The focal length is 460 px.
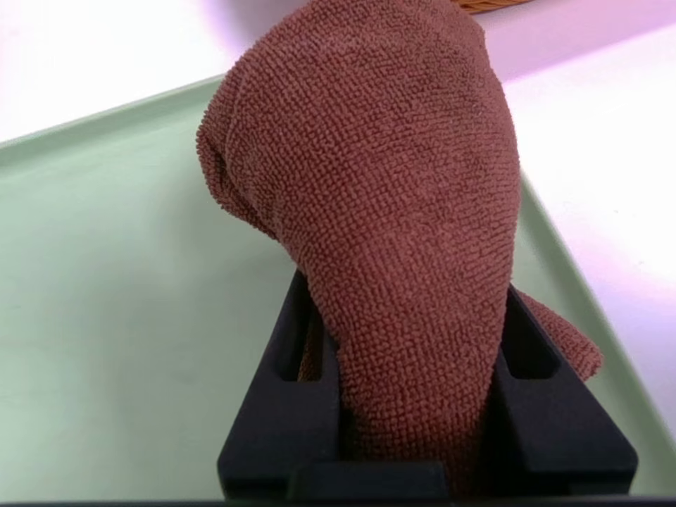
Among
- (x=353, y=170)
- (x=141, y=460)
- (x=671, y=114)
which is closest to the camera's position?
(x=353, y=170)

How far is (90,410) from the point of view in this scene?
18.5cm

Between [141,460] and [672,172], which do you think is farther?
[672,172]

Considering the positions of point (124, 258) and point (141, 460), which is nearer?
point (141, 460)

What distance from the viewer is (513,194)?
0.087 m

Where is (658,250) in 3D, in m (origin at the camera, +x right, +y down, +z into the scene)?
(0.149, -0.001, 0.203)

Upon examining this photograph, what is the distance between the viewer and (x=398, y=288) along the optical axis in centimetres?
7.5

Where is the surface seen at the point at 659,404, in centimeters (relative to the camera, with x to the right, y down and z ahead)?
(13.5, 6.3, 18.2)

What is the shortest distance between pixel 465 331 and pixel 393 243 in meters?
0.019

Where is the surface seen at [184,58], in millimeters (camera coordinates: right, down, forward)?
(-79, -101, 239)

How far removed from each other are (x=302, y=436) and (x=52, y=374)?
167 millimetres

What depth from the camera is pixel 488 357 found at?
7.6 cm

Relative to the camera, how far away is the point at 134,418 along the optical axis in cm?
18.3

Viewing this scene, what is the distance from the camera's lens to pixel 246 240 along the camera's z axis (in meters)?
0.206

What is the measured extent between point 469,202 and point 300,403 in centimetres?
4.5

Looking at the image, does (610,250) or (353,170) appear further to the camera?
(610,250)

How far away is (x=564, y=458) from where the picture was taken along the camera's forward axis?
6.2 centimetres

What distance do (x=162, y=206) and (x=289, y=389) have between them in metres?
0.160

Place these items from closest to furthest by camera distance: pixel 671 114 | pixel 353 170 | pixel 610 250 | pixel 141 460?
pixel 353 170, pixel 141 460, pixel 610 250, pixel 671 114

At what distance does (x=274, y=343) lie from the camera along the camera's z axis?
0.282 feet

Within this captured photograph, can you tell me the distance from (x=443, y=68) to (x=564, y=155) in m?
0.163

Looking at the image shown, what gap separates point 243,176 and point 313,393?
4.7 cm

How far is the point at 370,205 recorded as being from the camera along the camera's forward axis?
0.078 m
